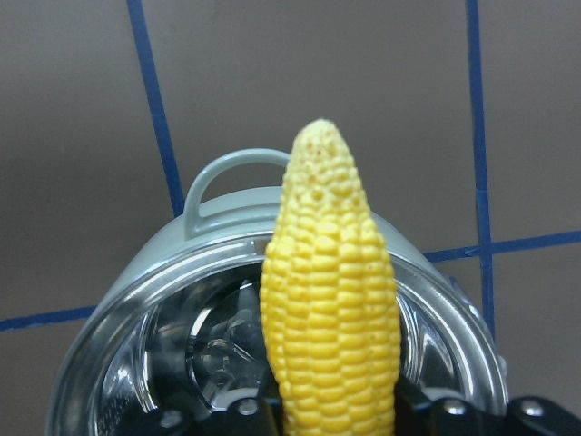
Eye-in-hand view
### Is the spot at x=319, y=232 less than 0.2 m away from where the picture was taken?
Yes.

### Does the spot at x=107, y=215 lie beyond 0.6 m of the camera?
No.

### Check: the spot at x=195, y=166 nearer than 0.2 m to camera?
No.

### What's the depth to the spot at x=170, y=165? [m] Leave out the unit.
0.315

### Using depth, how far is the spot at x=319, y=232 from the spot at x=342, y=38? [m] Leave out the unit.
0.233

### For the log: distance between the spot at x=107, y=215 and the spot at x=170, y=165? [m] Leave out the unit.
0.062

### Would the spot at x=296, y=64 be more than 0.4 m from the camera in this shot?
No.

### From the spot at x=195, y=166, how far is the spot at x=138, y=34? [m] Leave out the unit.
0.100

